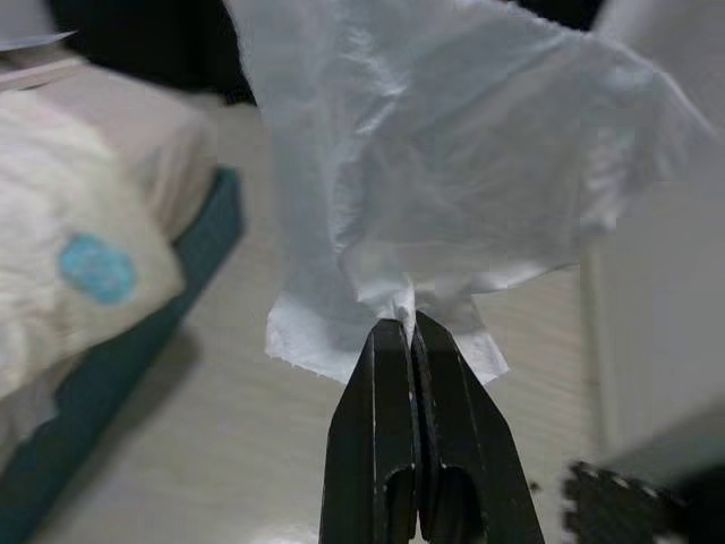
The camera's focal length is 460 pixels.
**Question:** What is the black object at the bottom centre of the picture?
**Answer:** It is a gripper with dark, tapered jaws.

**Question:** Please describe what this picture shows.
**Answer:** A black gripper holds a thin, whitish sheet above a pale floor, with what appears to be a bed with a teal base on the left and a pale vertical surface on the right.

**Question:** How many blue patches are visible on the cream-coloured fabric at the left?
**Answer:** One blue patch.

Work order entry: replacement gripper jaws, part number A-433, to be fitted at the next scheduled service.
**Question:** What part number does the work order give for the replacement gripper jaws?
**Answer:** The part number given is A-433.

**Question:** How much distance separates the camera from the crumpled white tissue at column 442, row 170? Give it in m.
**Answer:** about 0.094 m

